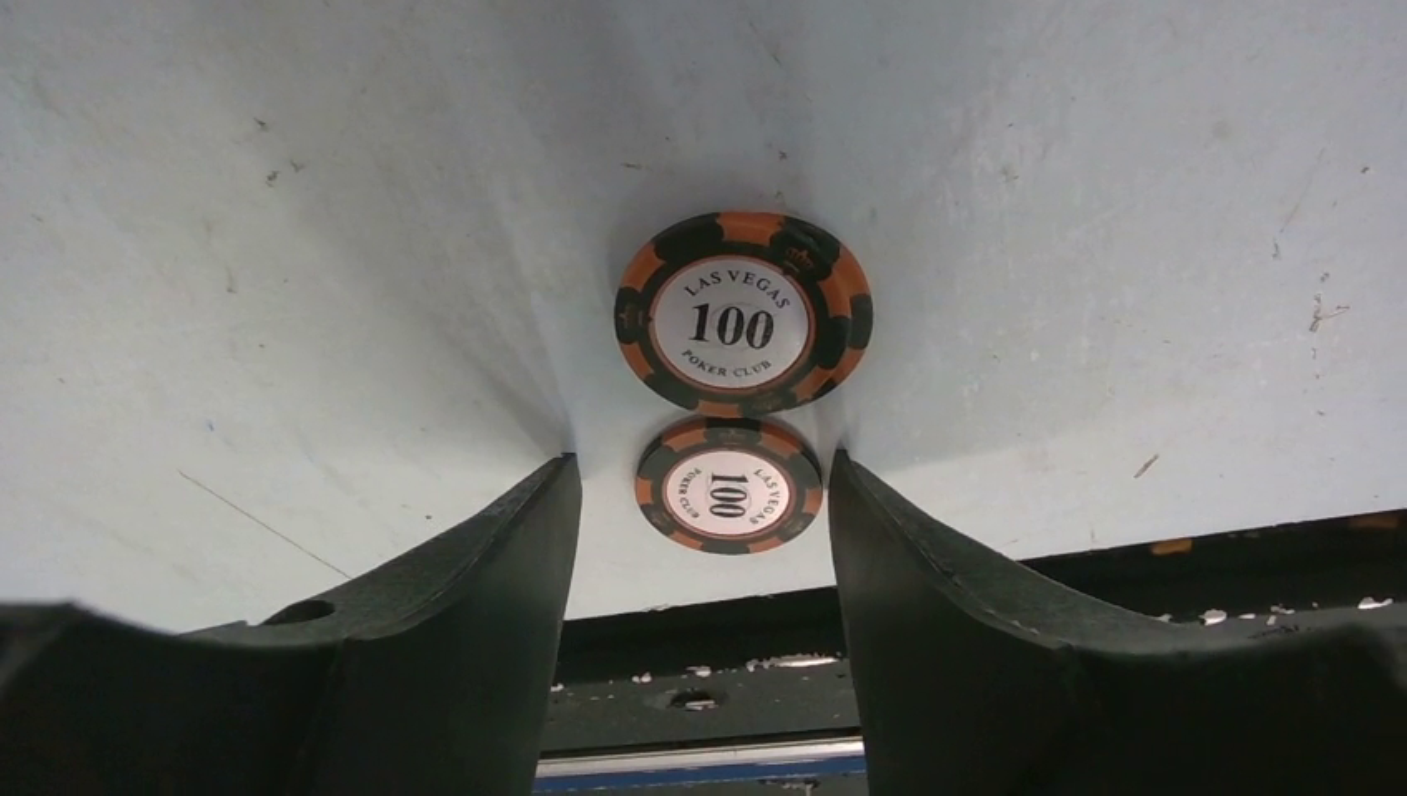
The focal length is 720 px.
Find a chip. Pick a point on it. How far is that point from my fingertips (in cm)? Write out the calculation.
Where the fingertips would meet: pixel (701, 479), depth ≈ 14.9 cm
Chip: pixel (745, 307), depth ≈ 12.1 cm
Ahead = object depth - fingertip depth = 12.1 - 14.9 = -2.8 cm
Right of the fingertips ≈ 0.8 cm
Down from the fingertips ≈ -3.2 cm
Straight-line distance = sqrt(ahead^2 + right^2 + down^2) = sqrt((-2.8)^2 + 0.8^2 + (-3.2)^2) = 4.3 cm
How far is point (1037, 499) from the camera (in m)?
0.15
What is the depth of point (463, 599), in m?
0.08
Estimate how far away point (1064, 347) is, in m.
0.13
